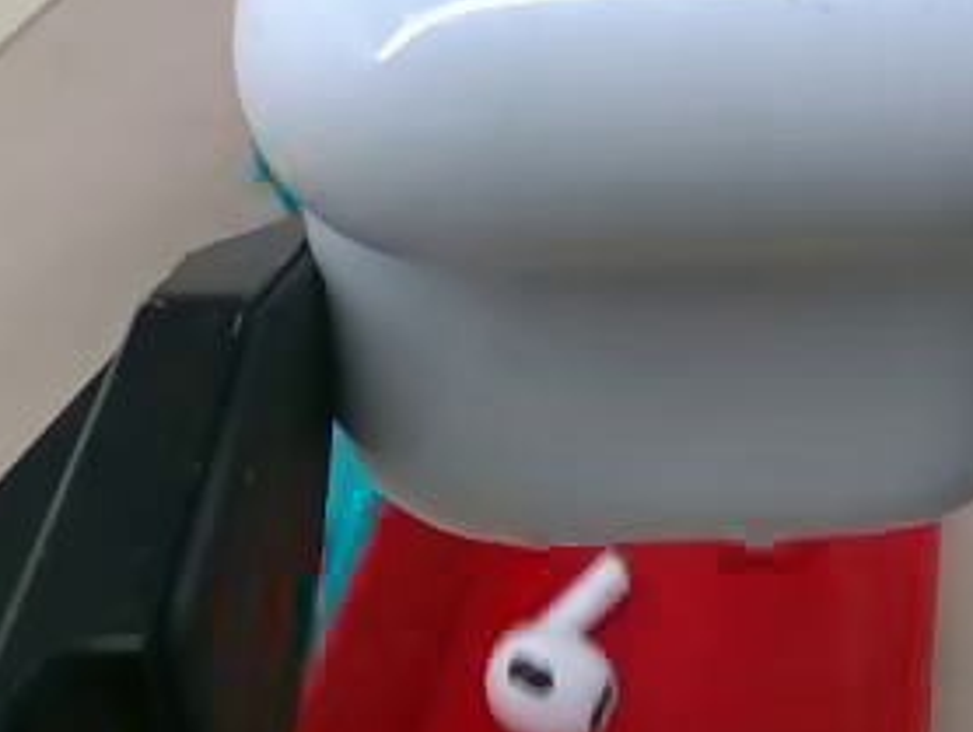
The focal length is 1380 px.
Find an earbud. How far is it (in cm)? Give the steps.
Pixel: (554, 688)
Edge pixels: (497, 643), (601, 653)
Size in the image = √((601 - 497)² + (653 - 643)²) = 104 px
True size ≈ 1.5 cm
Distance from the camera = focal length · true size / size in the image = 1380 · 1.5 / 104 = 19.9 cm
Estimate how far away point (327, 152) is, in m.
0.074
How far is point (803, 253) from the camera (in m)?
0.079
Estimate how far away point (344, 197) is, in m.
0.075
